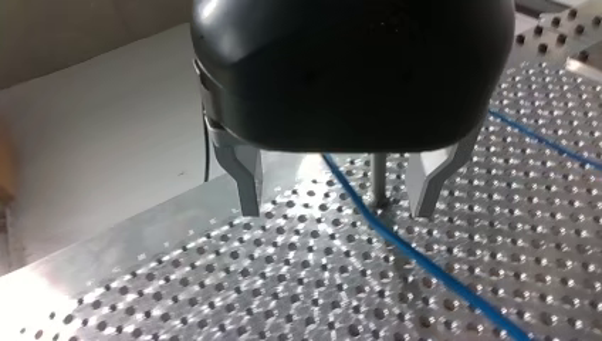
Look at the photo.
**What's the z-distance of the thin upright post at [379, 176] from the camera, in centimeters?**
32.5 cm.

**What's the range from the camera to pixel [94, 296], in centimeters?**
31.8 cm.

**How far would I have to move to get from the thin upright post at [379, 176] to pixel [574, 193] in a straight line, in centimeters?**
14.8 cm.

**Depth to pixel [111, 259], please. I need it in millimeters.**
341 mm.

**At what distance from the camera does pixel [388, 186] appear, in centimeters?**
35.8 cm.

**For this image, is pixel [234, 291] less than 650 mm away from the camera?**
Yes.

